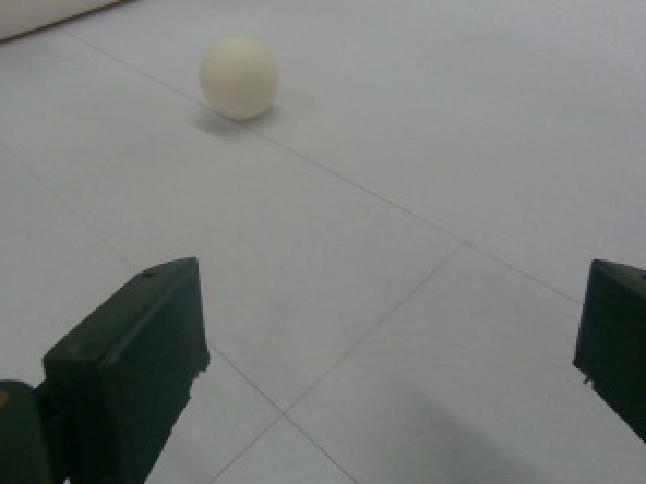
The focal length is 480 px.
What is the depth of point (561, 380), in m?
0.141
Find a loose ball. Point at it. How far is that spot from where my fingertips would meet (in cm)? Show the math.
Where the fingertips would meet: at (383, 288), depth ≈ 11.2 cm
Loose ball: at (241, 77), depth ≈ 22.7 cm
Forward = object depth - fingertip depth = 22.7 - 11.2 = 11.5 cm
Right of the fingertips ≈ -5.9 cm
Down from the fingertips ≈ -9.5 cm
Total distance = √(forward² + right² + down²) = √(11.5² + (-5.9)² + (-9.5)²) = 16.0 cm
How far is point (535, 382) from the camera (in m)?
0.141
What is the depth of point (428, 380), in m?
0.143
